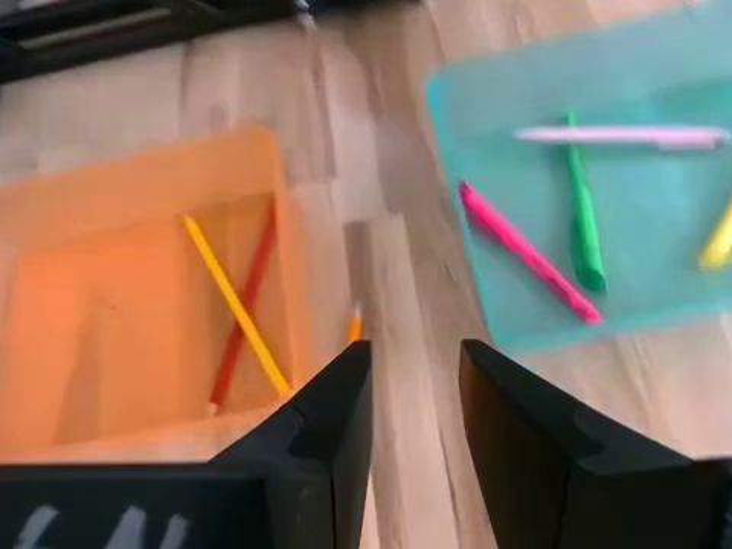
**Swiping the green pen at <580, 221> toward the gripper: left or right, from the camera's view?**
left

**If you were aiming the camera, would you swing it left or right to put the magenta pen at <523, 250> dead centre?**
right

**Rotating the picture 90 degrees counterclockwise, which would sit farther left, the whitish pen at <622, 136> or the green pen at <580, 221>?**
the whitish pen

